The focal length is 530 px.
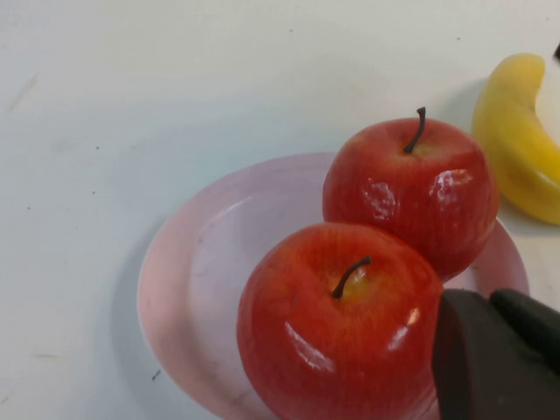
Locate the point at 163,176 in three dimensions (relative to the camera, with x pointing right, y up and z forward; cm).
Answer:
(-7.6, 3.0, 35.4)

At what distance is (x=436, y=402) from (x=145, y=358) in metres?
0.131

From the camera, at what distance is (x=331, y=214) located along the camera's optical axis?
0.246 metres

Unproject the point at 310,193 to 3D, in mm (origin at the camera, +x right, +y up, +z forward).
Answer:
(20, 17, 326)

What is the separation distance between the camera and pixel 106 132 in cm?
39.8

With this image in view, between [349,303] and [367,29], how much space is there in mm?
397

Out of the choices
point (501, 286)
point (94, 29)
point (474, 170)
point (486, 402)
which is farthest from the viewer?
point (94, 29)

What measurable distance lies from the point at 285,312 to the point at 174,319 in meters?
0.102

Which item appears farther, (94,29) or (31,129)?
(94,29)

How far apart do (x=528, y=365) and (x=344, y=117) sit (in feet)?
1.087

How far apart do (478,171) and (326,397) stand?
11.9cm

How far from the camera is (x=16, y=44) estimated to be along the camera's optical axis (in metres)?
0.529

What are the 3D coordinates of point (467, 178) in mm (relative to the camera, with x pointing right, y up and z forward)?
(79, 18, 222)

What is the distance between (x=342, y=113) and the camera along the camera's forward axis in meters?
0.399

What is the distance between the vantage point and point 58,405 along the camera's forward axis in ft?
0.772

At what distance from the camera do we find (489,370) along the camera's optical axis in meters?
0.077

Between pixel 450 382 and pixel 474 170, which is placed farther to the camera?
pixel 474 170

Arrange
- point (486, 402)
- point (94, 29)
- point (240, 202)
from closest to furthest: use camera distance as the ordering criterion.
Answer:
point (486, 402), point (240, 202), point (94, 29)

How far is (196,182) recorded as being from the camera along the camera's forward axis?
0.347 m

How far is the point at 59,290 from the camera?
0.286 metres

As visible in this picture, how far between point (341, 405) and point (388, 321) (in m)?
0.030

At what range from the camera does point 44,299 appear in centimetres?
28.1
